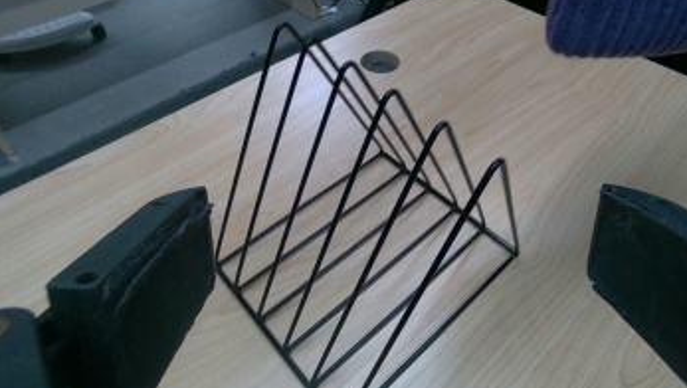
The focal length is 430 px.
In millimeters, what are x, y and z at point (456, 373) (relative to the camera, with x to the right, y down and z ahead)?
(78, 123, 295)

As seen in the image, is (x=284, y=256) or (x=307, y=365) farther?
(x=284, y=256)

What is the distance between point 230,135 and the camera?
45.0cm

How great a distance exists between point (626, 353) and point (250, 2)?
1.88 meters

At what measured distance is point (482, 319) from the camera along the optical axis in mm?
318

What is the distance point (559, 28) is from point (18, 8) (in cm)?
134.7

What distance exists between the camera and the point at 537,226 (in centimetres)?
36.8

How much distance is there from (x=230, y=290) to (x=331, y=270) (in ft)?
0.26

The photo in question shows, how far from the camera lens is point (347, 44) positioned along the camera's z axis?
0.55 m

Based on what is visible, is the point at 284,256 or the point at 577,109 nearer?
the point at 284,256

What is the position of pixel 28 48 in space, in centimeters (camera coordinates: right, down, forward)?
(-109.9, -50.9, 150.4)

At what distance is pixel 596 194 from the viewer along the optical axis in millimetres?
387

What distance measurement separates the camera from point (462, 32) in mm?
565

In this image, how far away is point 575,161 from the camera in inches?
16.29

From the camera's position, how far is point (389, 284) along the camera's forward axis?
0.34 meters

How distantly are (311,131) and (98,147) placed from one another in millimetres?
1091

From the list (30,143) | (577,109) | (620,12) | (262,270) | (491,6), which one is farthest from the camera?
(30,143)
